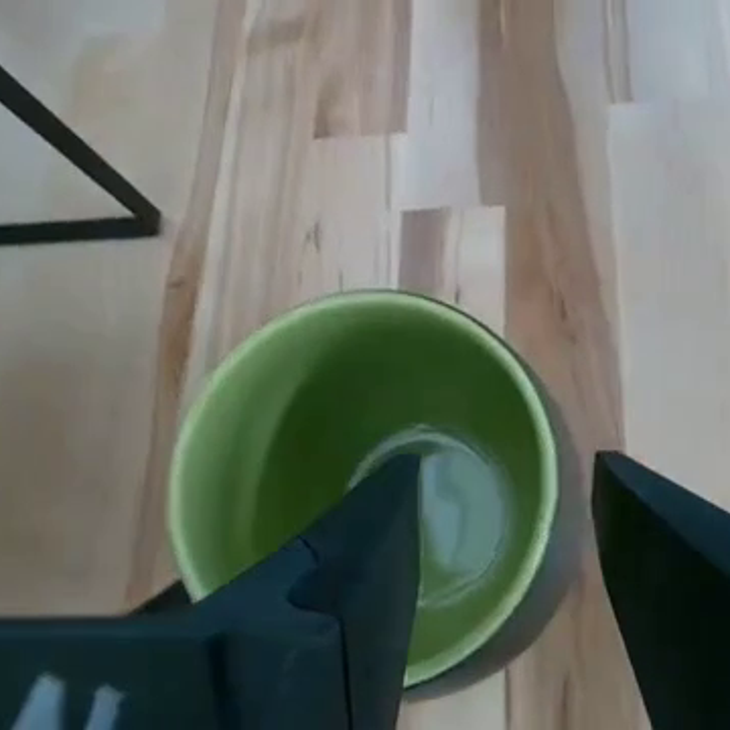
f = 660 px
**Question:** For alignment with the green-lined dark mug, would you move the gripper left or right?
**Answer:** left

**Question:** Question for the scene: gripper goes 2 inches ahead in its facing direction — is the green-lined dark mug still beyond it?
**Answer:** yep

